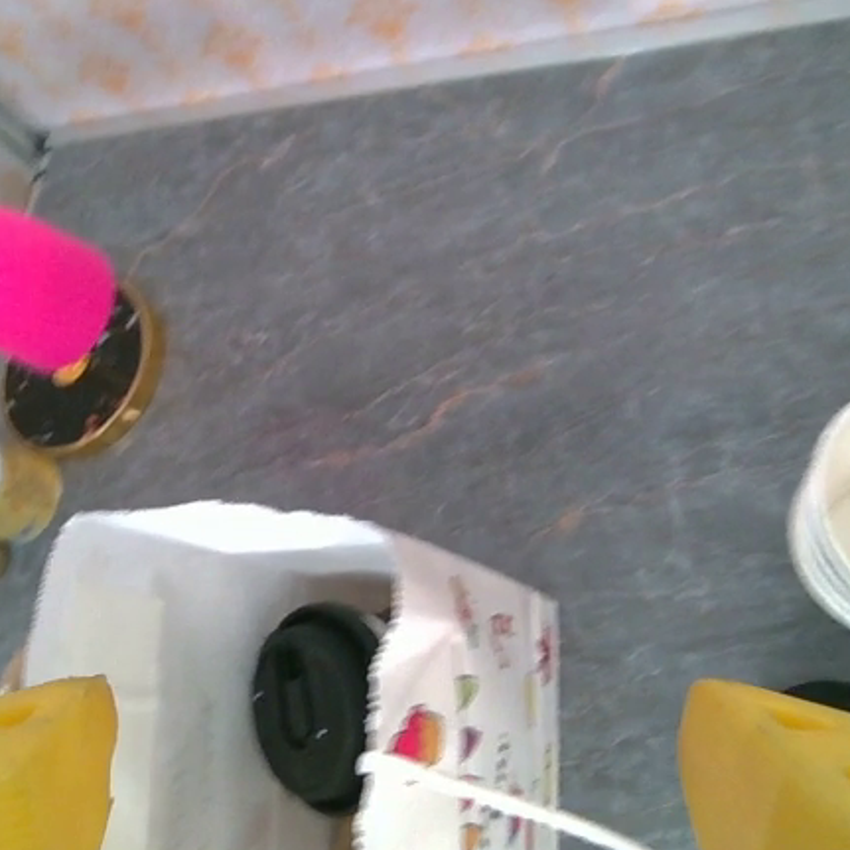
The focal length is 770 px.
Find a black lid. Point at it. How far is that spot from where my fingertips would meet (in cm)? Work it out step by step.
Where the fingertips would meet: at (401, 717), depth ≈ 9.3 cm
Black lid: at (308, 701), depth ≈ 32.7 cm
Forward = object depth - fingertip depth = 32.7 - 9.3 = 23.4 cm
Right of the fingertips ≈ -3.9 cm
Down from the fingertips ≈ 8.1 cm
Straight-line distance = sqrt(forward^2 + right^2 + down^2) = sqrt(23.4^2 + (-3.9)^2 + 8.1^2) = 25.1 cm
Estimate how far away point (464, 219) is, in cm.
56.0
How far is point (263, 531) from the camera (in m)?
0.244
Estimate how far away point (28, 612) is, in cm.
59.8
